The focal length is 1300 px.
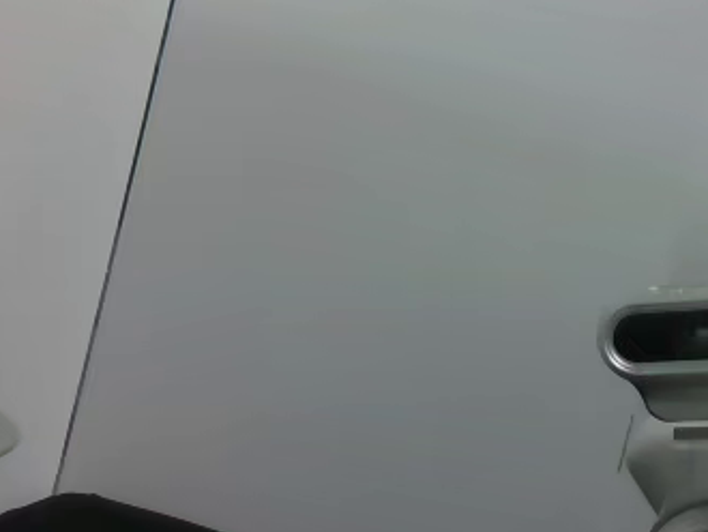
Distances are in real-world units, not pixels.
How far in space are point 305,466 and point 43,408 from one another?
178mm

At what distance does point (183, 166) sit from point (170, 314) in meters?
0.102

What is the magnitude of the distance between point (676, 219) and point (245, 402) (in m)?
0.316

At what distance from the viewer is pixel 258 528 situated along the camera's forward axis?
0.908 meters

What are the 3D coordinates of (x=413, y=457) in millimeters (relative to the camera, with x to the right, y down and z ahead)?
(40, 130, 887)

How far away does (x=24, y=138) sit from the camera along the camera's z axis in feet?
2.492

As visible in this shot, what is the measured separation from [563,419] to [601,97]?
21.5cm

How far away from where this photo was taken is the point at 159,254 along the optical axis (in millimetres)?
896

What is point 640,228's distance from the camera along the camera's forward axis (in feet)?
2.812

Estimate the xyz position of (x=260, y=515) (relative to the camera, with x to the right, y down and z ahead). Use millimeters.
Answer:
(-64, 172, 907)

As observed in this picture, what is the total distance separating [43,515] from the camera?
0.893m

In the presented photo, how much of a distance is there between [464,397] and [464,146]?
16.9 centimetres

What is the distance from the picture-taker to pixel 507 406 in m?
0.875

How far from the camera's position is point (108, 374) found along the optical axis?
912 millimetres

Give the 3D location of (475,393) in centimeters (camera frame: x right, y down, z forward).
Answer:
(8.1, 8.6, 87.7)

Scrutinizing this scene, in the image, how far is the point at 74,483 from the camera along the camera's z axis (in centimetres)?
92.0

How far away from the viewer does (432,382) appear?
880 mm

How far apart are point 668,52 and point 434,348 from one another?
0.248m
